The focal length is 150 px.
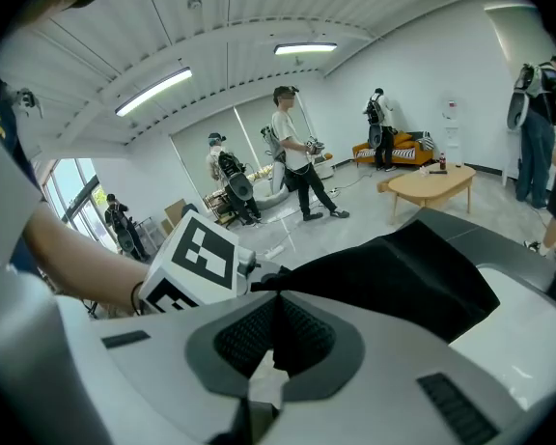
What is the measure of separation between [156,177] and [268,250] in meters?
3.575

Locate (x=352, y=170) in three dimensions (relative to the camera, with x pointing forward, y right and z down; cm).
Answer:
(326.3, 187.4, -130.6)

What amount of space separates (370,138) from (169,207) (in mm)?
4961

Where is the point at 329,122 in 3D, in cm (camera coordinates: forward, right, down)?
(340.9, 143.2, -279.6)

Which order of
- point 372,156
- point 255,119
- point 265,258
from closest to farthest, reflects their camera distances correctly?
point 265,258
point 372,156
point 255,119

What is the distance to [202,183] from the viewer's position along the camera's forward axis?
11.386 ft

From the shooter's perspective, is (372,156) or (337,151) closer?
(372,156)

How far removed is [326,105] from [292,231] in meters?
3.734

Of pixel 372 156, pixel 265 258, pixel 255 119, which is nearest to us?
pixel 265 258

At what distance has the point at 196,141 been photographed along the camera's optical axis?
307.6 centimetres

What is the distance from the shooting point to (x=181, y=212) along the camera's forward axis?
3.303 meters

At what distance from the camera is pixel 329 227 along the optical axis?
174.7cm

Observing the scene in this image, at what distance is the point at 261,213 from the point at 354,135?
136.12 inches

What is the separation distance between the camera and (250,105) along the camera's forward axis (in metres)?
3.098

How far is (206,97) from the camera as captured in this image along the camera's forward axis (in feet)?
8.310

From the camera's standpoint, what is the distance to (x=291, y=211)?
2579mm

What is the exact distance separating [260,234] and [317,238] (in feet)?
3.279

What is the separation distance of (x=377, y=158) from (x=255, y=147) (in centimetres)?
296.4

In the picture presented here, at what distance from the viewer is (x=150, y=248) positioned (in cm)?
307.2

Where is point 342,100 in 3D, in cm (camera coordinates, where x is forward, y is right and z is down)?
(306.7, 176.1, -335.2)

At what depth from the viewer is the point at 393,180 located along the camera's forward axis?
111.6 cm

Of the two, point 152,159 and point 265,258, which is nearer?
point 265,258
